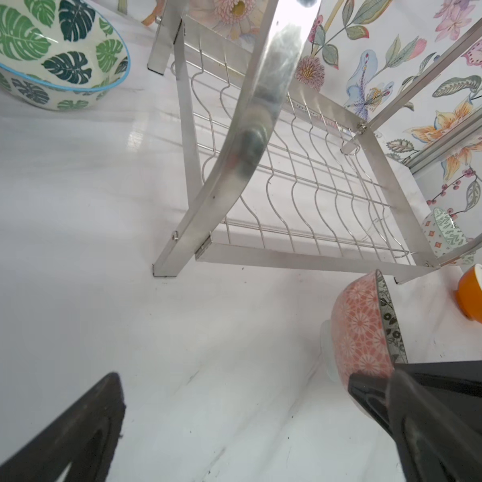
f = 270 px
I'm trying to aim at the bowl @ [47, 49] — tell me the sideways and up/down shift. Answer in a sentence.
It needs 19.7 cm to the left and 11.9 cm up.
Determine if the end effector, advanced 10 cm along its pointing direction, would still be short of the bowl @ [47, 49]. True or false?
true
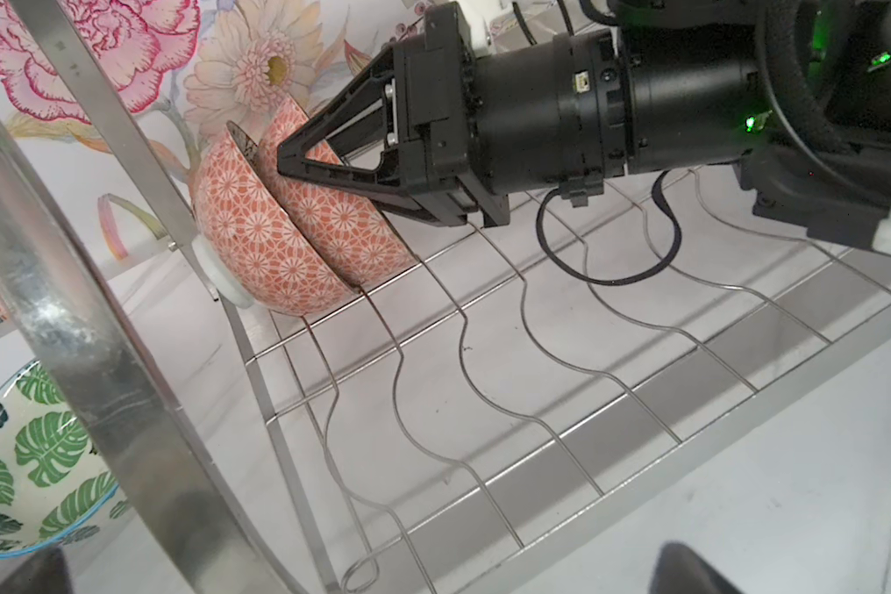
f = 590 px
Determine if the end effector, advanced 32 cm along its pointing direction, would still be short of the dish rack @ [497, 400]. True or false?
false
